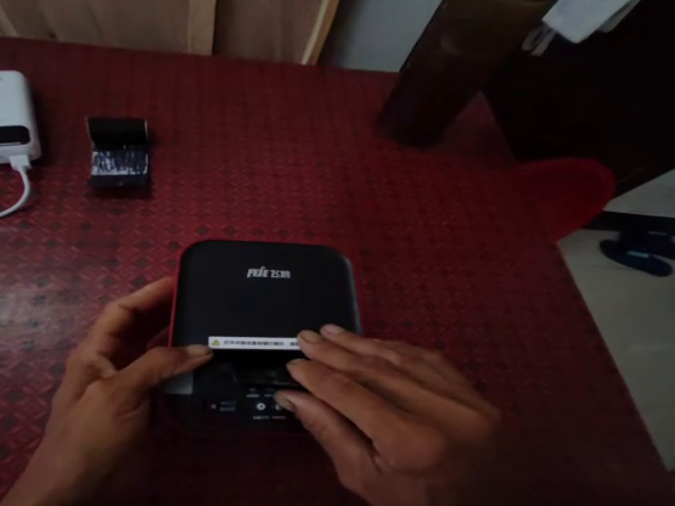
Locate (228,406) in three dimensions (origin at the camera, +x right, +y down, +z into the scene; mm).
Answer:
(-60, 113, 198)

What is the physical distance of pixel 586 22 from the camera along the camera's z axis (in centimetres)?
72.0

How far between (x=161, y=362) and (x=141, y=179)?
273 millimetres

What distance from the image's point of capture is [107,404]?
0.501ft

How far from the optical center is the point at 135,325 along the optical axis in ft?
0.738

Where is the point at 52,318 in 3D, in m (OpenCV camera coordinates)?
(-0.237, 0.071, 0.278)

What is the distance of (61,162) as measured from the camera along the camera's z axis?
0.367 metres

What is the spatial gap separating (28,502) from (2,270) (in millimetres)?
250

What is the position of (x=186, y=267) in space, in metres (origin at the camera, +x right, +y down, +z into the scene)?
(-0.099, 0.012, 0.239)

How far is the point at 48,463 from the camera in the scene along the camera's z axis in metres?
0.143

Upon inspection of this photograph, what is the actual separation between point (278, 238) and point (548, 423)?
0.328m

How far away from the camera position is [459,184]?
0.524 m

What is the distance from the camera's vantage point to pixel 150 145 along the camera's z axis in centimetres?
41.3

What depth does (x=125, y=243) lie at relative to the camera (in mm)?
338

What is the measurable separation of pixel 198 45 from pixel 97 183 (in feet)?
1.266

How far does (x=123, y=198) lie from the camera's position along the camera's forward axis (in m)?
0.368
